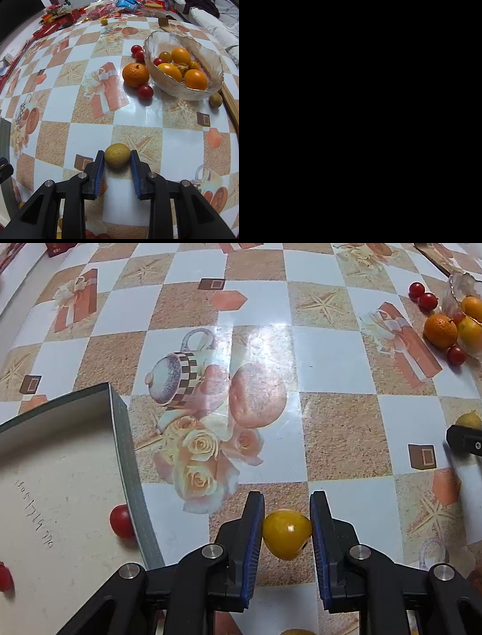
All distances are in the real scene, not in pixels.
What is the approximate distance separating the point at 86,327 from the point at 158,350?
0.095 metres

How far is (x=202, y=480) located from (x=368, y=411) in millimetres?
130

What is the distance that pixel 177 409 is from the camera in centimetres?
19.2

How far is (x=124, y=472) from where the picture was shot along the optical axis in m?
0.145

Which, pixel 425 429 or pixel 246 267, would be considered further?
pixel 246 267

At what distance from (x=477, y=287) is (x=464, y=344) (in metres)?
0.110

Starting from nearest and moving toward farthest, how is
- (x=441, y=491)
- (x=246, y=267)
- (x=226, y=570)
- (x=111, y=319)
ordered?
(x=226, y=570) → (x=441, y=491) → (x=111, y=319) → (x=246, y=267)

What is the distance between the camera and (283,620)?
14.2cm

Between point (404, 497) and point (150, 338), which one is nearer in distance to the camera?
point (404, 497)

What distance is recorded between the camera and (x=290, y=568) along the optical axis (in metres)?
0.154

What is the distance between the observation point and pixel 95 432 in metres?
0.182

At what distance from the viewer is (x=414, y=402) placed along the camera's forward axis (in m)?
0.190

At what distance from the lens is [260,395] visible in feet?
0.638

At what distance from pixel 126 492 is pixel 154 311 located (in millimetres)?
173

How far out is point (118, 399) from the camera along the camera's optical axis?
0.170 m

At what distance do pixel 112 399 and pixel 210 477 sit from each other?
3.12 inches

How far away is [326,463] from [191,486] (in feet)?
0.296

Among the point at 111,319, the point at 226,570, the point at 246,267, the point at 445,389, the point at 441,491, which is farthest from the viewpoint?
the point at 246,267

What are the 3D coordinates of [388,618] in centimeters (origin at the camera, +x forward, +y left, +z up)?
(4.8, -3.3, -4.4)

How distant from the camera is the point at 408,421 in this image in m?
0.184

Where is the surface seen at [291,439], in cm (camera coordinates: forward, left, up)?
(18.3, -3.4, 0.0)

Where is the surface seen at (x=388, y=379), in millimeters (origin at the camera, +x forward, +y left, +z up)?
(198, -121, 49)

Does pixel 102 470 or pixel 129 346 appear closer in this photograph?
pixel 102 470
